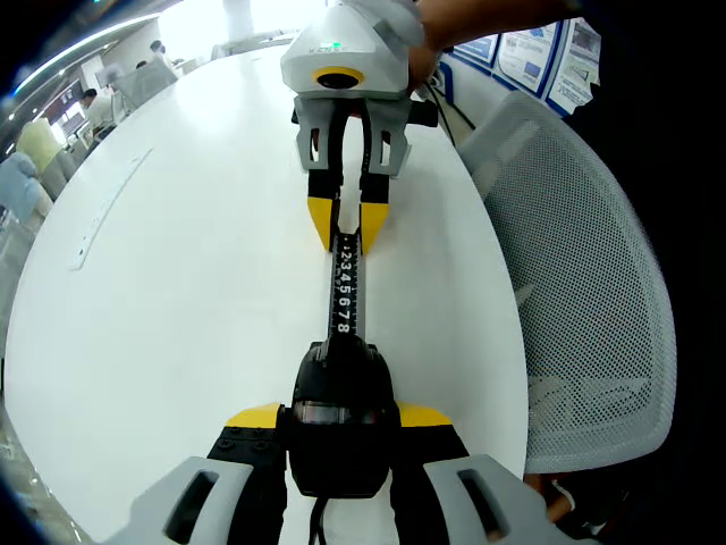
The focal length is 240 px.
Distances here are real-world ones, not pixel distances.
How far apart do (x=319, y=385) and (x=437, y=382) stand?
0.362ft

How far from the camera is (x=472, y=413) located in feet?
0.502

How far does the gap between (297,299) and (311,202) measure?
0.080 metres

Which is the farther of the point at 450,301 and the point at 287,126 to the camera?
the point at 287,126

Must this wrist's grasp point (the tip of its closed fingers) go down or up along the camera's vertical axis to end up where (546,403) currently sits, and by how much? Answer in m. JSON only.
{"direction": "down", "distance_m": 0.050}

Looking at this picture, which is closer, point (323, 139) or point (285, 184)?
point (323, 139)

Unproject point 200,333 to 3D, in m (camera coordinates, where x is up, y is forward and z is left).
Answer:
(-0.042, 0.179, 0.138)

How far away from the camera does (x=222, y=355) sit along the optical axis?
17.2cm

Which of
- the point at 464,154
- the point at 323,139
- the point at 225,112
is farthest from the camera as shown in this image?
the point at 225,112

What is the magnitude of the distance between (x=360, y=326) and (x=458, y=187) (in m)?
0.201

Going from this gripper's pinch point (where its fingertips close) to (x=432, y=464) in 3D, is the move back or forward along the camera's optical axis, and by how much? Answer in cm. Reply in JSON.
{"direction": "back", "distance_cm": 6.1}

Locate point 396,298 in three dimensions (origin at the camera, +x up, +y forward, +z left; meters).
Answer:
(-0.010, 0.193, -0.033)

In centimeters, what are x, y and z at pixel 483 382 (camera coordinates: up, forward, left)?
(-7.8, 16.3, -10.3)

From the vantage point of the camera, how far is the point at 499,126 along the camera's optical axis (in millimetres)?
249

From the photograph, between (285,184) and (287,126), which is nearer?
(285,184)

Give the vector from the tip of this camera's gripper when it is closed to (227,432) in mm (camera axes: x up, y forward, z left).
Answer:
(2, -45, 53)

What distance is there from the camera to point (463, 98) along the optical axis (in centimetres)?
151.7

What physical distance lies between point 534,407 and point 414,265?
0.177 meters

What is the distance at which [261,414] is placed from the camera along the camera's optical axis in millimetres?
87

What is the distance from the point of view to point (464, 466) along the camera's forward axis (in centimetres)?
5.0

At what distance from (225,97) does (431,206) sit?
0.655m

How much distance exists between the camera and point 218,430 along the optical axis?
0.145 meters

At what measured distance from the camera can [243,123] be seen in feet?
1.102

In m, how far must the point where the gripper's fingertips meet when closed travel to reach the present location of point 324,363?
0.035

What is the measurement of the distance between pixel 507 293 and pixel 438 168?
0.173 meters

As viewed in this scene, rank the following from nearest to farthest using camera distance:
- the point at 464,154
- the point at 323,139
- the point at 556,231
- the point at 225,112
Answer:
the point at 323,139
the point at 556,231
the point at 464,154
the point at 225,112

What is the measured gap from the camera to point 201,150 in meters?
0.305
